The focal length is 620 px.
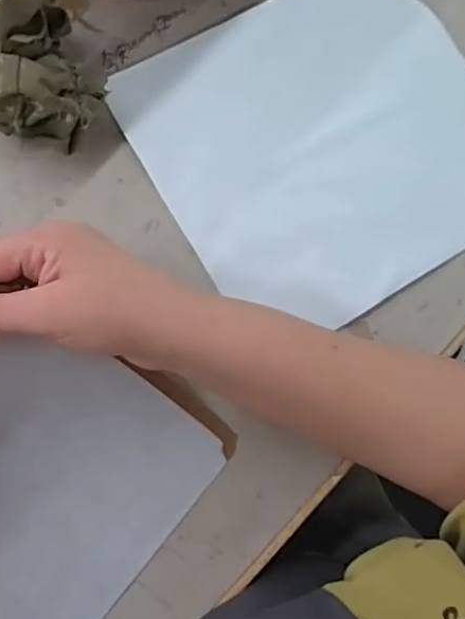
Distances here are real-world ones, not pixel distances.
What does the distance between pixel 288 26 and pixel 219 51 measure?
4.9cm

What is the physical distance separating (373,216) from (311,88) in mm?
93

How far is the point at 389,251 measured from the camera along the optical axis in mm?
404

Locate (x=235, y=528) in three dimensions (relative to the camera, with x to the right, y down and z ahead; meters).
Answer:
(0.001, 0.137, 0.374)

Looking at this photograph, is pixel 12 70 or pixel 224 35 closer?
pixel 12 70

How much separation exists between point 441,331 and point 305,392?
0.132m

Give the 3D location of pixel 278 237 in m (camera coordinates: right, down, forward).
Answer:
(0.028, -0.045, 0.402)

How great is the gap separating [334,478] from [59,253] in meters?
0.219

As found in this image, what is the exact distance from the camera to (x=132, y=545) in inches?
14.24

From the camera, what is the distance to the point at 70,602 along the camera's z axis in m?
0.353

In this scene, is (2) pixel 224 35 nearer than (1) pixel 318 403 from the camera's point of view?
No

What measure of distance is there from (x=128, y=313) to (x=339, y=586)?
170mm

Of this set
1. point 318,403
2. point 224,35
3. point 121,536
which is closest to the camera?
point 318,403

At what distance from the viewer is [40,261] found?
30.1 centimetres

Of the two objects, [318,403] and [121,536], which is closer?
[318,403]

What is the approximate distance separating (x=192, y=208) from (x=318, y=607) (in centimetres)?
24.3

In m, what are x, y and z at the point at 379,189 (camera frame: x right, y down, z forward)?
(0.095, -0.076, 0.410)

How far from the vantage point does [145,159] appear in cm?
39.6

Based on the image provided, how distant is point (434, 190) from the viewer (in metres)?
0.412

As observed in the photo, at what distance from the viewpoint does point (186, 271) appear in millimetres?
394

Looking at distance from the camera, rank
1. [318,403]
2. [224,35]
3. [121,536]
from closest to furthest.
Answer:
[318,403] < [121,536] < [224,35]

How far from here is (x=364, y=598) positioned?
0.277 m

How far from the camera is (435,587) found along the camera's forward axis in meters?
0.252
